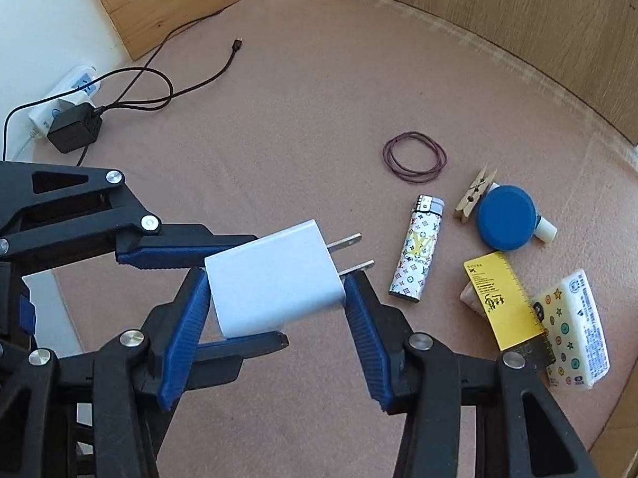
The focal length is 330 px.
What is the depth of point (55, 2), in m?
0.323
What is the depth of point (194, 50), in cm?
42.9
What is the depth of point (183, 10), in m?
0.452
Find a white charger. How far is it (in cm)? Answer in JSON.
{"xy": [266, 283], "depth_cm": 11.2}
